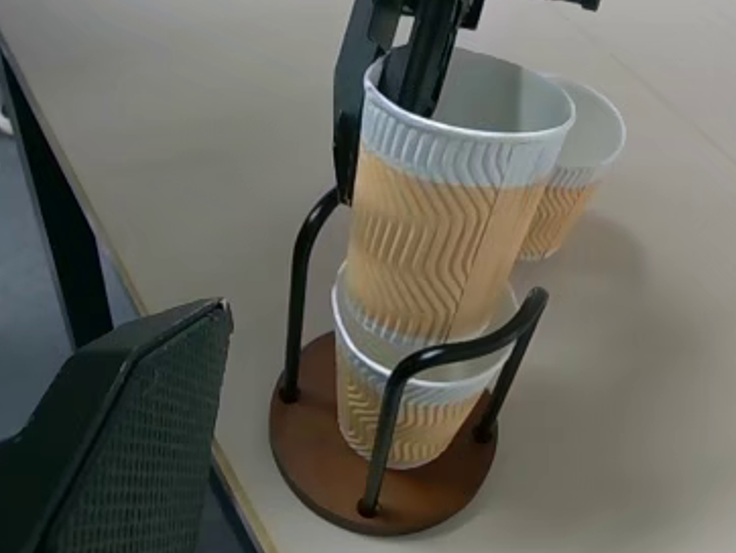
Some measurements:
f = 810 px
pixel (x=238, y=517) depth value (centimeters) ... 33.5
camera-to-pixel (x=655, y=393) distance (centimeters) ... 38.1
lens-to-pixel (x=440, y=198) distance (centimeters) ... 23.2
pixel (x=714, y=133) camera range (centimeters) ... 52.2
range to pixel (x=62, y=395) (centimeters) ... 7.5
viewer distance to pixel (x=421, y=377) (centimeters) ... 27.3
